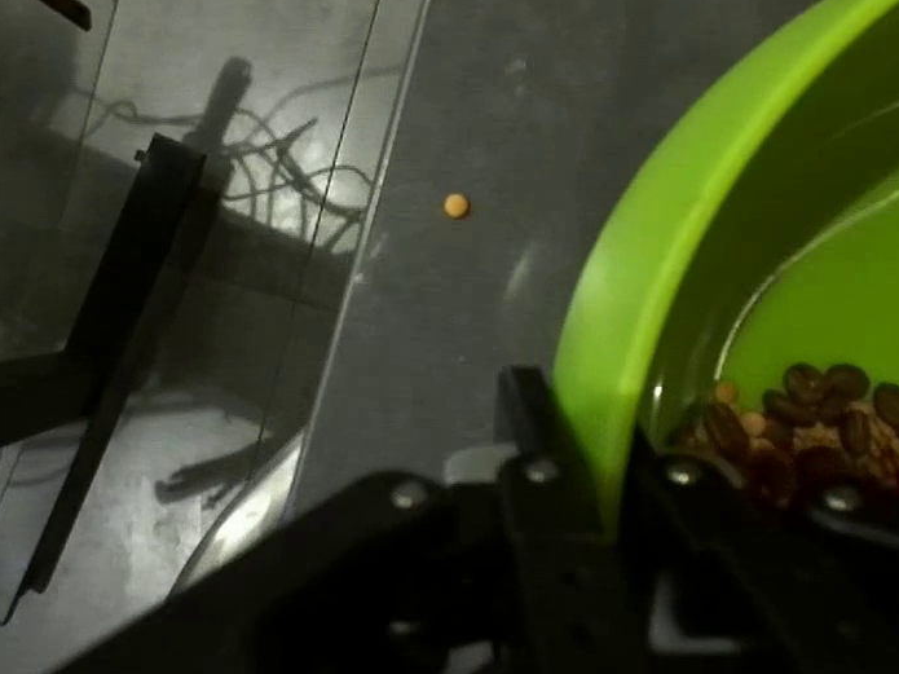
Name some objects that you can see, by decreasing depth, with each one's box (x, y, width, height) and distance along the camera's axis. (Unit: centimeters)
1. brown coffee bean: [825, 364, 46, 37]; 20.2 cm
2. brown coffee bean: [783, 362, 41, 44]; 20.1 cm
3. brown coffee bean: [762, 391, 56, 37]; 20.1 cm
4. brown coffee bean: [838, 410, 34, 47]; 19.9 cm
5. brown coffee bean: [702, 402, 48, 60]; 19.6 cm

